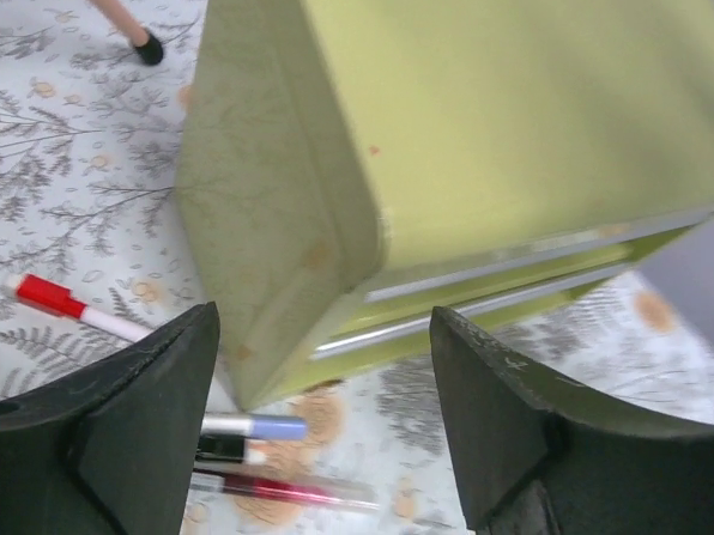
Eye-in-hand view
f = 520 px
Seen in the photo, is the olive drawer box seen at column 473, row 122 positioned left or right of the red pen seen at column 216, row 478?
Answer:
right
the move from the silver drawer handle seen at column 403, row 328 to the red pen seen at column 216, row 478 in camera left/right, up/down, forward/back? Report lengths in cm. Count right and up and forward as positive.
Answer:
[-9.2, -7.3, -0.4]
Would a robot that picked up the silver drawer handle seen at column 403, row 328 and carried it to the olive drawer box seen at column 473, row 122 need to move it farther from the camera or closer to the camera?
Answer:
closer
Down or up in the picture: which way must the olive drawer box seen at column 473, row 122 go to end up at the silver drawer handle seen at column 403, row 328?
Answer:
down
